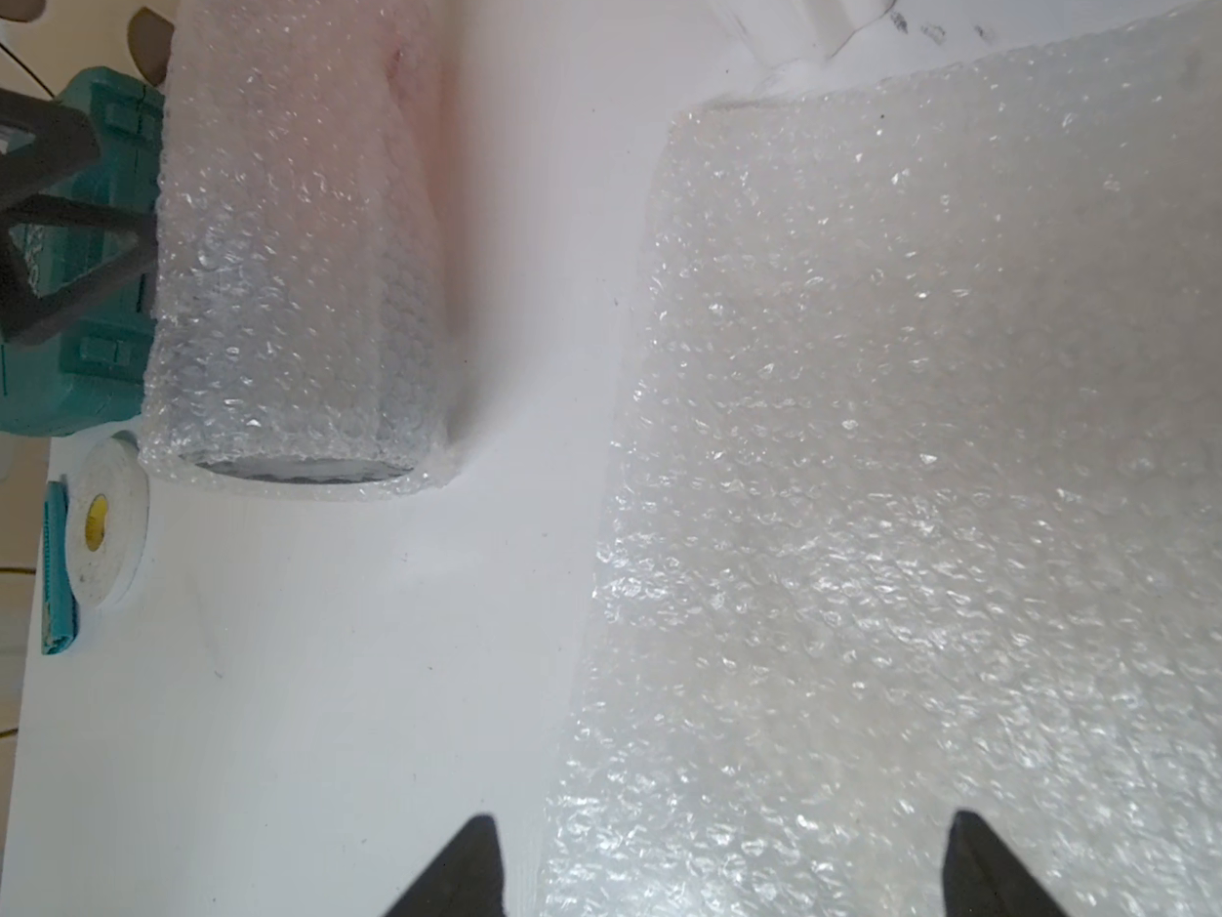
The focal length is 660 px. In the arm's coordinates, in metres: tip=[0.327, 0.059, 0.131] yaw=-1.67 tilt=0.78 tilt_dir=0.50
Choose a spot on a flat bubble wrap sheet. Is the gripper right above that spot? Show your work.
Flat bubble wrap sheet: pixel (1079, 515)
Where the gripper would land: (903, 721)
Error right in the image ≈ 0.051 m
Error up in the image ≈ 0.057 m
Image right, in the arm's axes = (cos(yaw), sin(yaw)) = (cos(-1.67), sin(-1.67)) = (-0.099, -0.995)
Image up, in the arm's axes = (-sin(yaw), cos(yaw)) = (0.995, -0.099)
Move = error right · image right + error up · image up = 0.051 · (-0.099, -0.995) + 0.057 · (0.995, -0.099) = (0.052, -0.056) m
Goal = tip + move = (0.327, 0.059) + (0.052, -0.056) = (0.379, 0.003) m
Length of the move = √(0.052² + (-0.056)²) = 0.076 m
Lined up (within 0.02 m)? 0.076 ≥ 0.02, so no
